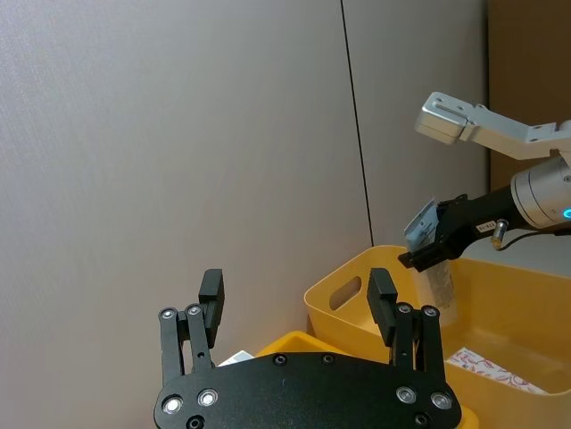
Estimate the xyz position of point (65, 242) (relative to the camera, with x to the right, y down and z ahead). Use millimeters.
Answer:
(-189, 23, 300)

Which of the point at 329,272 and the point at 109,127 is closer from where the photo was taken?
the point at 109,127

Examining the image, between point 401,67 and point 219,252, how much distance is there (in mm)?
431

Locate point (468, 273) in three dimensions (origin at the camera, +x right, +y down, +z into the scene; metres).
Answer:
(0.259, 0.080, 0.490)

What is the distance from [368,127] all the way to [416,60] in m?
0.17

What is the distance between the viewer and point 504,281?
0.46 m

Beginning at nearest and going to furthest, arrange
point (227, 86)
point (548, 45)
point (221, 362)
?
1. point (227, 86)
2. point (221, 362)
3. point (548, 45)

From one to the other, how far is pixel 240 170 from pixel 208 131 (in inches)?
2.26

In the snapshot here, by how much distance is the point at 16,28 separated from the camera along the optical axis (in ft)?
0.86

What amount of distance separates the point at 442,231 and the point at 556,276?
6.29 inches

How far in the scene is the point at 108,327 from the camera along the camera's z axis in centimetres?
33.1

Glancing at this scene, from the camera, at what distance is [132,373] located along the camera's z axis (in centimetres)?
35.2

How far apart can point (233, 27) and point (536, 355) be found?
21.36 inches

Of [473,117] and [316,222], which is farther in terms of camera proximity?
[316,222]

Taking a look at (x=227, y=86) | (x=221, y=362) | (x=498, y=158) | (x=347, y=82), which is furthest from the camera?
(x=498, y=158)

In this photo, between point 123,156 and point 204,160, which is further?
point 204,160

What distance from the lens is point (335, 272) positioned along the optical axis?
20.71 inches

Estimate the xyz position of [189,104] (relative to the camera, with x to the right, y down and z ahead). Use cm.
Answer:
(-9.7, -11.4, 35.7)

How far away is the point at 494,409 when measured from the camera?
301 mm

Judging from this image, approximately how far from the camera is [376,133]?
55.8cm

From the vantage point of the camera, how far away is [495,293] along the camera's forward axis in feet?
1.54

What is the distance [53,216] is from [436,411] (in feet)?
1.01

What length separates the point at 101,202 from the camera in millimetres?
315
